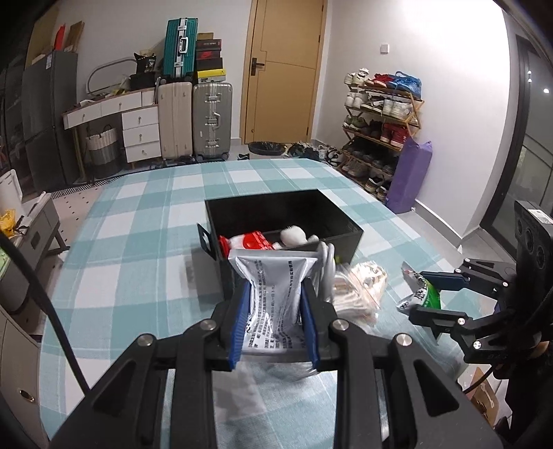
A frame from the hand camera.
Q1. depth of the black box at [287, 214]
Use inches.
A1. 13.1 inches

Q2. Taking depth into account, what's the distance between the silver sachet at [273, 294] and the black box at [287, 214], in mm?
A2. 223 millimetres

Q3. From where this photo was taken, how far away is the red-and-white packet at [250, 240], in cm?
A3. 28.7 centimetres

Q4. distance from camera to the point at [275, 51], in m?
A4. 1.732 metres

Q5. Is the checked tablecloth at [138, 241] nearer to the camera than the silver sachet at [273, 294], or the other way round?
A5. the silver sachet

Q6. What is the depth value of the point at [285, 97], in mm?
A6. 2137 millimetres

